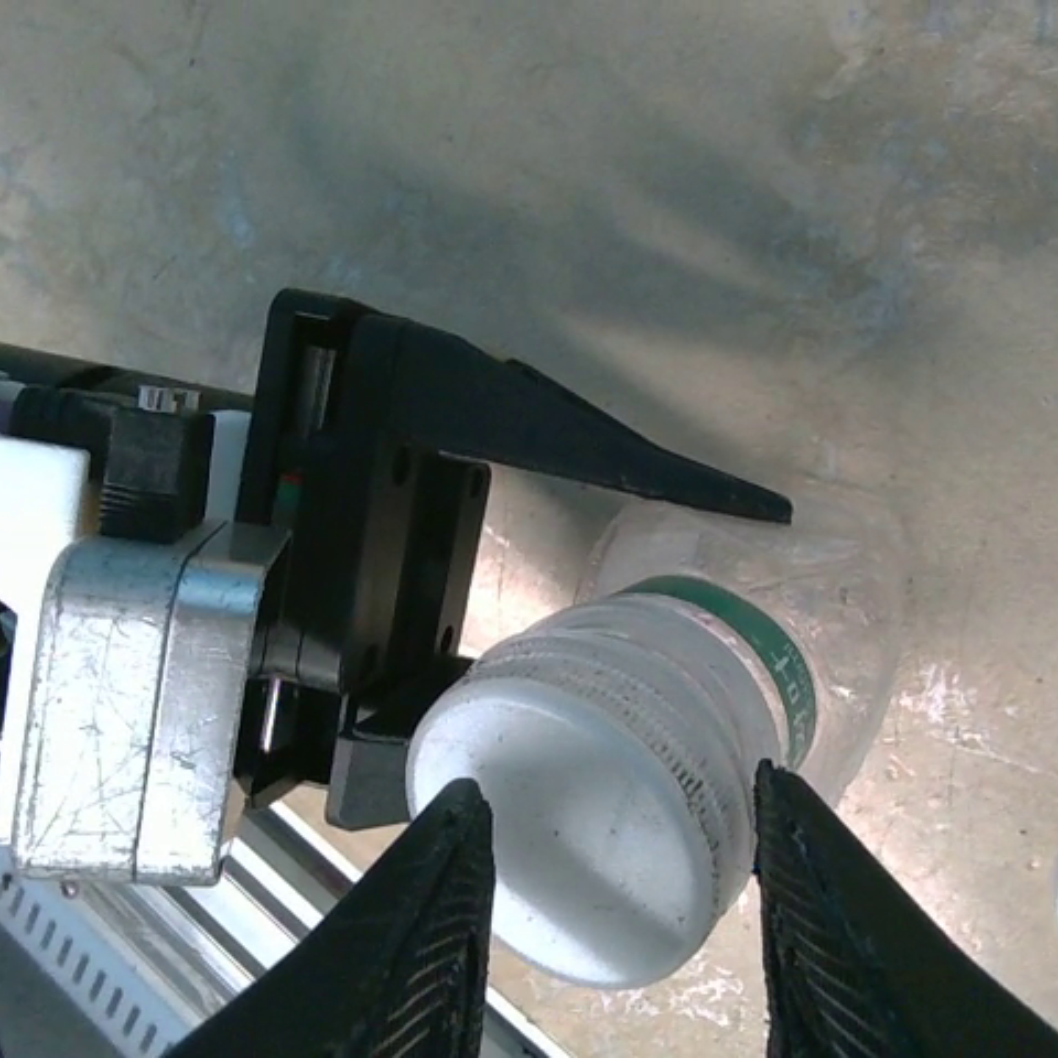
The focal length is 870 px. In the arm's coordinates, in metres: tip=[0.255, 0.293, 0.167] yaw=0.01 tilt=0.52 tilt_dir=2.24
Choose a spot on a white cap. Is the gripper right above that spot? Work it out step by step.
White cap: pixel (569, 847)
Spot straight below the gripper: (624, 818)
Error right in the image ≈ -0.003 m
Error up in the image ≈ -0.001 m
Image right, in the arm's axes = (cos(yaw), sin(yaw)) = (cos(0.01), sin(0.01)) = (1.000, 0.010)
Image up, in the arm's axes = (-sin(yaw), cos(yaw)) = (-0.010, 1.000)
Move = error right * image right + error up * image up = -0.003 * (1.000, 0.010) + (-0.001) * (-0.010, 1.000) = (-0.003, -0.001) m
Goal = tip + move = (0.255, 0.293) + (-0.003, -0.001) = (0.252, 0.292) m
Length of the move = sqrt((-0.003)^2 + (-0.001)^2) = 0.003 m
Lined up (within 0.02 m)? 0.003 < 0.02, so yes
